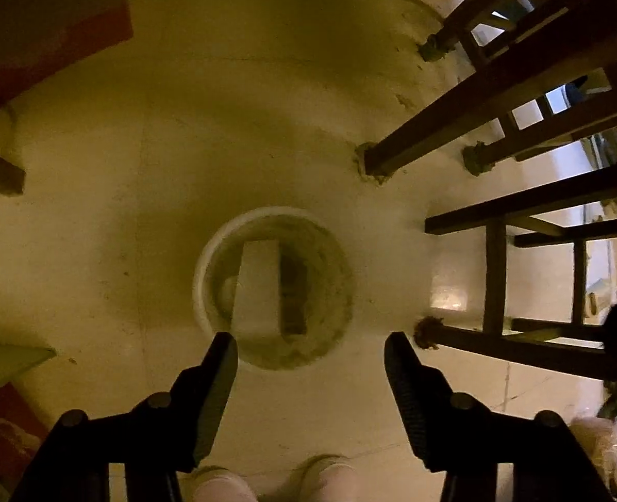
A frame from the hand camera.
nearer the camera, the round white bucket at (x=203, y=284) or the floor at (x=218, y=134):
The round white bucket
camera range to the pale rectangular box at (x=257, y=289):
37.7 cm
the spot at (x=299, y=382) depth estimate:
47.0 cm
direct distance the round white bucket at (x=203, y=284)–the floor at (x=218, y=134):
27.1 cm
